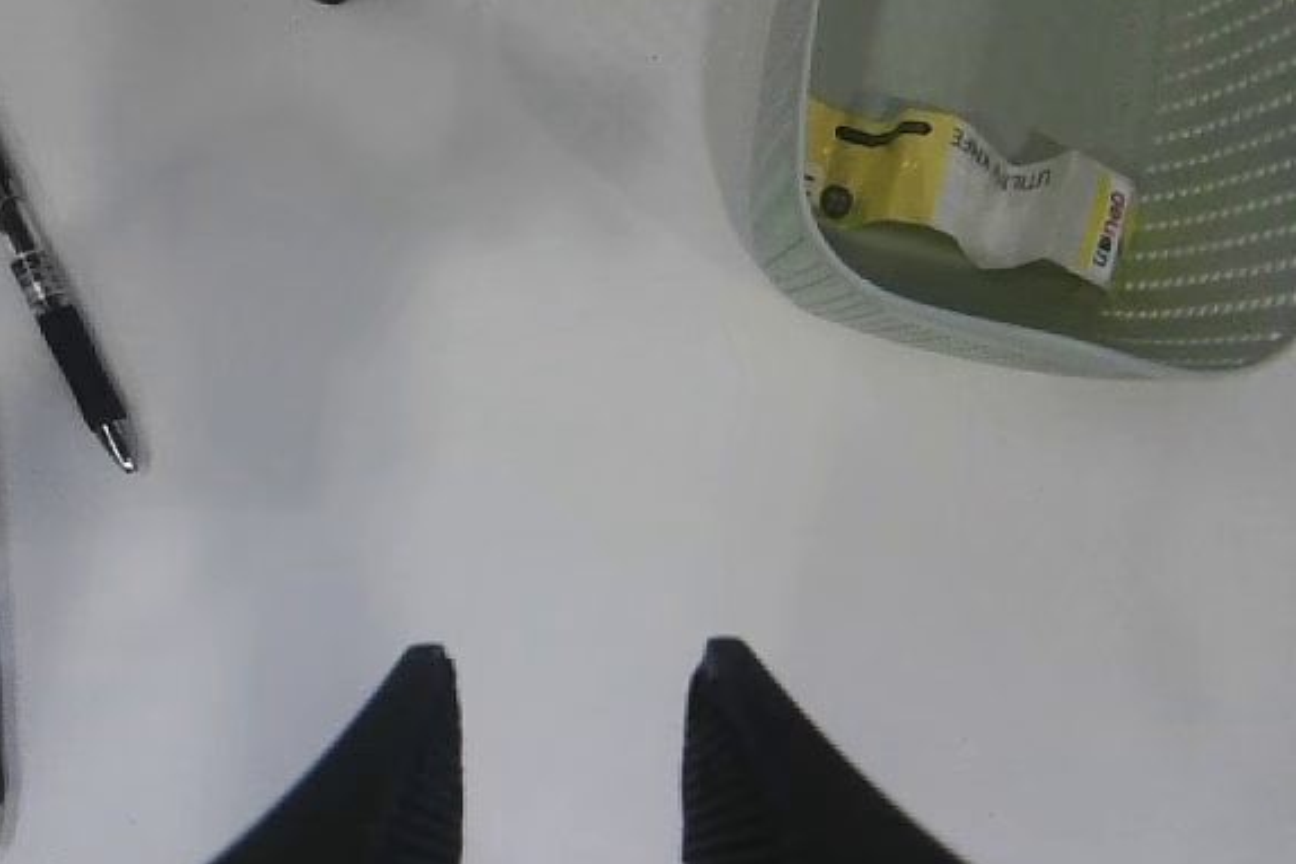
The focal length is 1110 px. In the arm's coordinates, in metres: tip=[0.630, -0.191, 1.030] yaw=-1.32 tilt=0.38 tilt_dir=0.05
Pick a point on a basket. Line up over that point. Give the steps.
Basket: pixel (755, 170)
Where the gripper would land: (495, 484)
Offset right in the image ≈ 0.079 m
Offset up in the image ≈ 0.098 m
Image right, in the arm's axes = (cos(yaw), sin(yaw)) = (cos(-1.32), sin(-1.32)) = (0.248, -0.969)
Image up, in the arm's axes = (-sin(yaw), cos(yaw)) = (0.969, 0.248)
Move = offset right × image right + offset up × image up = 0.079 × (0.248, -0.969) + 0.098 × (0.969, 0.248) = (0.115, -0.052) m
Target = tip + move = (0.630, -0.191) + (0.115, -0.052) = (0.745, -0.243) m
Distance to move = √(0.115² + (-0.052)²) = 0.126 m
Already lined up (within 0.02 m)? 0.126 ≥ 0.02, so no
